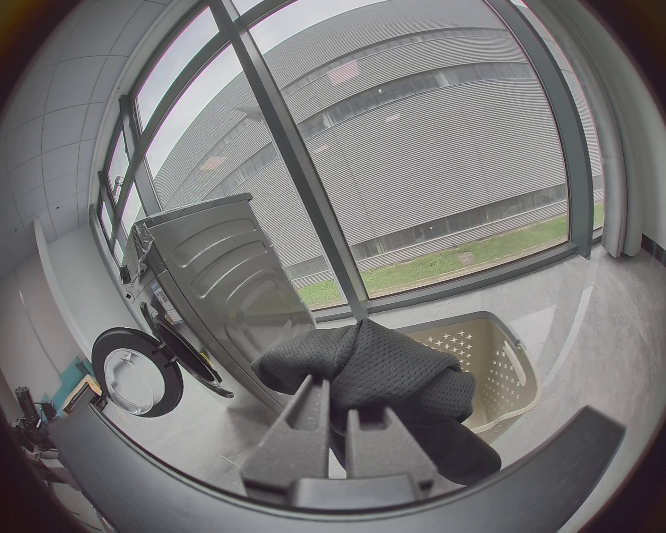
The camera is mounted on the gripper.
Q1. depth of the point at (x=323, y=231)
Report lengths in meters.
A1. approximately 0.824 meters

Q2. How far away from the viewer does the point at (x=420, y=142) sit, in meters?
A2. approximately 0.676 meters

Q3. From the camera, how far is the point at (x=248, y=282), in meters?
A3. approximately 0.491 meters

